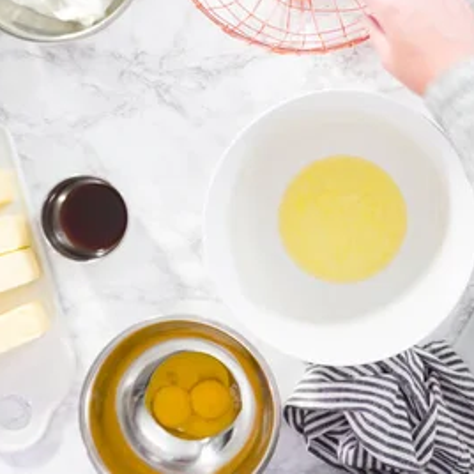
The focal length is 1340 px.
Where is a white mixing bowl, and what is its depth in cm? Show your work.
Location: (306, 296)
Opposite edges: (211, 190), (469, 271)
Size in pixels = sqrt((469 - 211)**2 + (271 - 190)**2) = 270 px
Real size ~ 22.7 cm
Distance = focal length * real size / size in pixels = 1340 * 22.7 / 270 = 112.7 cm
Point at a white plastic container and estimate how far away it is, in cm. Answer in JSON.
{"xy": [13, 374], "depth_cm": 114.4}
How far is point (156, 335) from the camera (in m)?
1.10
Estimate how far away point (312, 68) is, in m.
1.15
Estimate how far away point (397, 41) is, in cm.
101.8
